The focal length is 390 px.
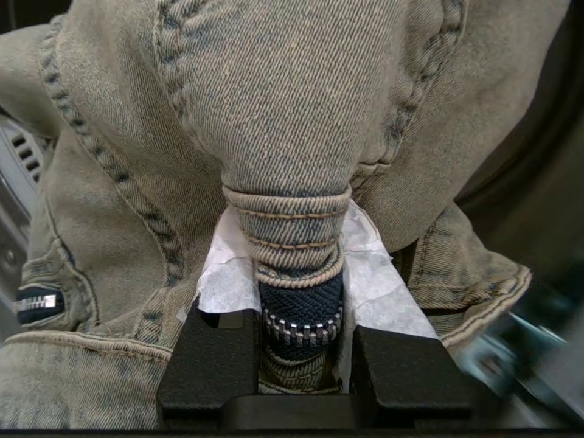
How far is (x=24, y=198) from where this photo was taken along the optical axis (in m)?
0.28

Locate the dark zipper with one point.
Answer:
(302, 322)

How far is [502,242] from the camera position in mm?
674

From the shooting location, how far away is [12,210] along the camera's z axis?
0.28 metres

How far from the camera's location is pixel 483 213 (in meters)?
0.69
